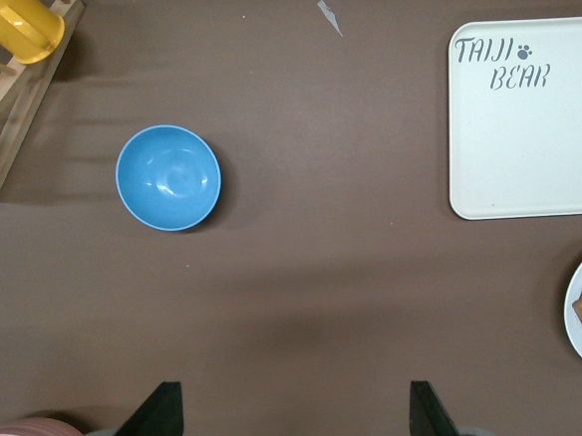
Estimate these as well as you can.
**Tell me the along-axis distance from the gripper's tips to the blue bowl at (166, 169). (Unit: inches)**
About 14.8 in along the axis.

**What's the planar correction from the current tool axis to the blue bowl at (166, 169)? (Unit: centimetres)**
It's 20.3 cm left and 13.1 cm up in the gripper's frame.

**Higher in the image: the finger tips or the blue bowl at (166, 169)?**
In the image, the blue bowl at (166, 169) appears higher than the finger tips.

